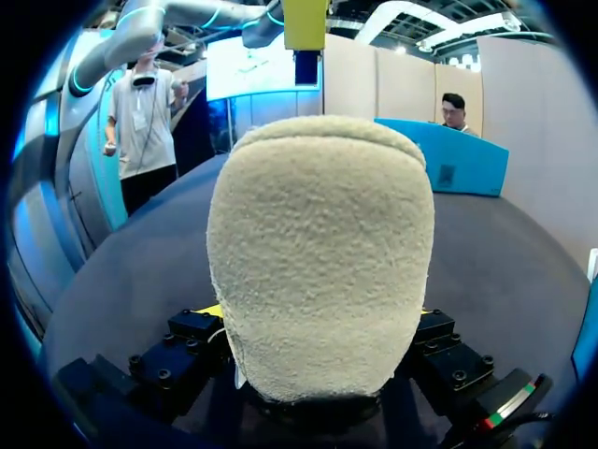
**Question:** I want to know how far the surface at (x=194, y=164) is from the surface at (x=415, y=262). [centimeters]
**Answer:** 224 centimeters

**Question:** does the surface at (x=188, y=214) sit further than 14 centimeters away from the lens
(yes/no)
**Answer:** yes

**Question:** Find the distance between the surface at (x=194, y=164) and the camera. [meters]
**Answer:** 1.75 meters

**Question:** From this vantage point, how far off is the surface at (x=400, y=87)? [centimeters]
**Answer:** 165 centimeters

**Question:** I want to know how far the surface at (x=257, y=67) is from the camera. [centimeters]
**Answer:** 125 centimeters

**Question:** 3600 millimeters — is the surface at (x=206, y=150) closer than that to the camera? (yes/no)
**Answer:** yes

